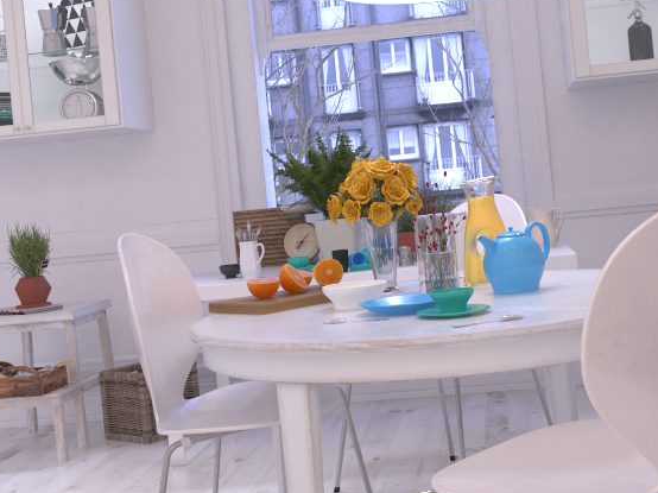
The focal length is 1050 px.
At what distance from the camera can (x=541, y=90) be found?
4366mm

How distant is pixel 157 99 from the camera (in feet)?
15.3

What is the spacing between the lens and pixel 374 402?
4476mm

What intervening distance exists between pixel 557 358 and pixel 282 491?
3.56ft

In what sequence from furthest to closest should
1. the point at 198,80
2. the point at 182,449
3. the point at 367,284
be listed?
the point at 198,80, the point at 182,449, the point at 367,284

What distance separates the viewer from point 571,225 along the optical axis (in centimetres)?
440

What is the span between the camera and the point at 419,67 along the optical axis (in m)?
7.77

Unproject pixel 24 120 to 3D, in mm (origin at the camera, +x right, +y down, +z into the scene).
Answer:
(-1231, -513, 4335)

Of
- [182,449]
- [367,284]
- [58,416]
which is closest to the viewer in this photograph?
[367,284]

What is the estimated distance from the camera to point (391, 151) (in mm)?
7841

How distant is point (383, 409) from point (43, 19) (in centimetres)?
209

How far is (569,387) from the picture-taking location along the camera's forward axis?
2763 millimetres

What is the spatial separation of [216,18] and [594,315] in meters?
3.51

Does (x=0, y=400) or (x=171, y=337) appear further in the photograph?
(x=0, y=400)

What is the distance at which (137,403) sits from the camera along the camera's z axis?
13.7 ft

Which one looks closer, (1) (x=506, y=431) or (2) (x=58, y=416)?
(1) (x=506, y=431)

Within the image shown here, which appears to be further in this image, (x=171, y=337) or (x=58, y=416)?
(x=58, y=416)

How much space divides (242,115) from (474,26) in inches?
42.8

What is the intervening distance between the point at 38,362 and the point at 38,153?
0.92 metres

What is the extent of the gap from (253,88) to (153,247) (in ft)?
7.38

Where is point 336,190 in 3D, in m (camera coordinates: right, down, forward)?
(0.03, -0.21, 3.95)

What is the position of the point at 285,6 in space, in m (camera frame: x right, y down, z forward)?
(-0.19, -1.07, 4.68)

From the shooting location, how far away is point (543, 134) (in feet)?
14.4
